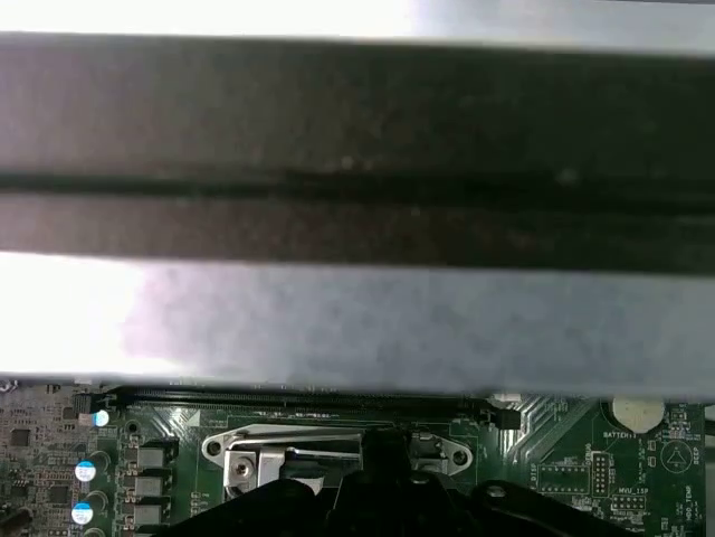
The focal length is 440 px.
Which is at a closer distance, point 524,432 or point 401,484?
point 401,484

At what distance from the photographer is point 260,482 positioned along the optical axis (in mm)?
163

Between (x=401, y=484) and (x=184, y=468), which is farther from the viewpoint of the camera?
(x=184, y=468)

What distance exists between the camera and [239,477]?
16.5cm

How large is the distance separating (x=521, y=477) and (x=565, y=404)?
1.31 inches

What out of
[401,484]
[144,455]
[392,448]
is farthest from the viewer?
[144,455]

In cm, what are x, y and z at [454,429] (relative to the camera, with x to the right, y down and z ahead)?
(3.8, 6.0, 17.2)

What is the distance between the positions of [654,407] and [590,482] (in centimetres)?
3.8

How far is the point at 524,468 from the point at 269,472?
0.10 m

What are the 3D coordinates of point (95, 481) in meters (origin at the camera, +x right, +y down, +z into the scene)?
(-0.101, 0.080, 0.169)

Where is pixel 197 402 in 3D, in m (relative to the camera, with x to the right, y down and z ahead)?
(-0.060, 0.048, 0.166)

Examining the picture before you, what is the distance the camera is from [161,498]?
167mm

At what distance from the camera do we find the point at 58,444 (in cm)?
17.0

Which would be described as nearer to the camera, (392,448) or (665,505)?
(392,448)

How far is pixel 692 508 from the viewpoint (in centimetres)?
17.1

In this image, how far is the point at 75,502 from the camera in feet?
0.55

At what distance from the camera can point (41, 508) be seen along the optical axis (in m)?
0.17

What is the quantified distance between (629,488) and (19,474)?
9.35 inches

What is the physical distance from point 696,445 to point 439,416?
0.10 m

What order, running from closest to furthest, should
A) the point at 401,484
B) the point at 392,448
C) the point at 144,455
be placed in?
the point at 401,484 → the point at 392,448 → the point at 144,455

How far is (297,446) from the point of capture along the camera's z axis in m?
0.17

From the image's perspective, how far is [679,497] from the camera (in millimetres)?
171

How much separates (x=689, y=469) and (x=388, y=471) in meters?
0.14
